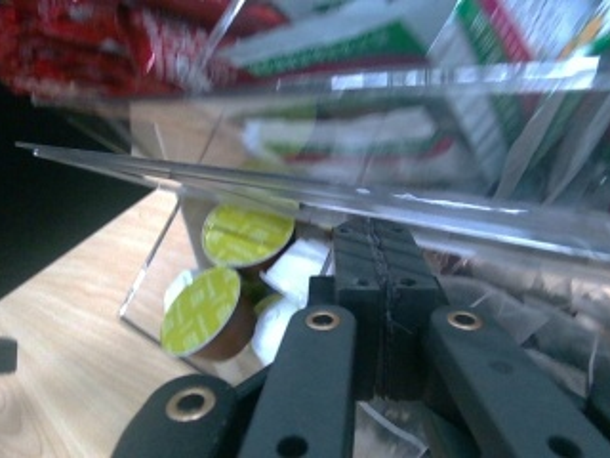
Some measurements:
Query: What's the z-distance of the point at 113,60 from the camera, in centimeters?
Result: 15.5
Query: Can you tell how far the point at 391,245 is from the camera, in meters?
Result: 0.099
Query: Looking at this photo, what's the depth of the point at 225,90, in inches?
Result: 5.3
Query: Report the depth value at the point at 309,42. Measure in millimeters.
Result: 114
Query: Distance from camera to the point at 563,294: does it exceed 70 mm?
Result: yes
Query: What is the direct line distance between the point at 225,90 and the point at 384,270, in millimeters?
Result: 83
